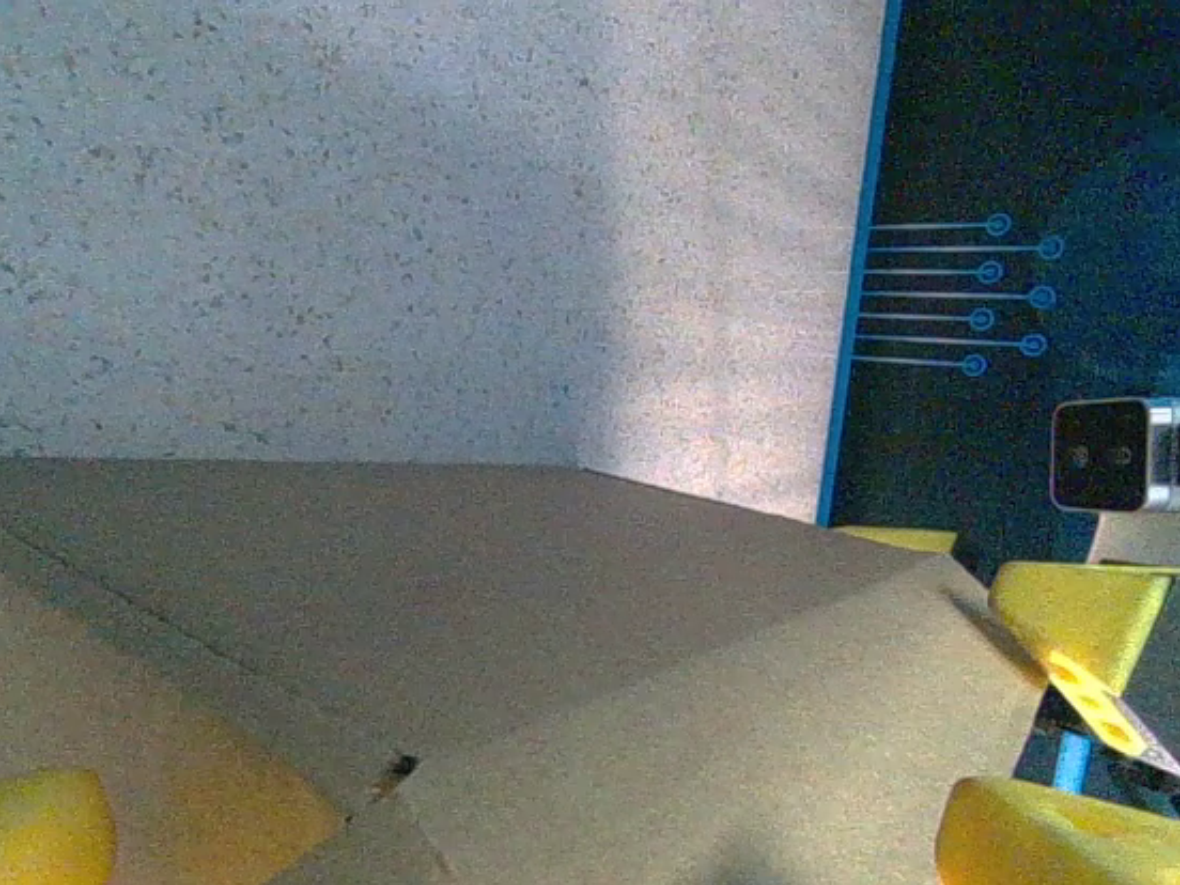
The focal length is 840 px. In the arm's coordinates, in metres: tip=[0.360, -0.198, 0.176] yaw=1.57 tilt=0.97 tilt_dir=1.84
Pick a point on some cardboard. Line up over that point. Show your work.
Cardboard: at (691, 721)
Going straight down, the gripper lands at: (519, 817)
Offset right in the picture ~ 0.037 m
Offset up in the picture ~ -0.002 m
Picture right, in the arm's axes = (cos(yaw), sin(yaw)) = (cos(1.57), sin(1.57)) = (0.001, 1.000)
Picture up, in the arm's axes = (-sin(yaw), cos(yaw)) = (-1.000, 0.001)
Move = offset right * picture right + offset up * picture up = 0.037 * (0.001, 1.000) + (-0.002) * (-1.000, 0.001) = (0.002, 0.037) m
New position = tip + move = (0.360, -0.198) + (0.002, 0.037) = (0.362, -0.161) m
Length of the move = sqrt(0.002**2 + 0.037**2) = 0.037 m
Already lined up (within 0.02 m)? 0.037 >= 0.02, so no
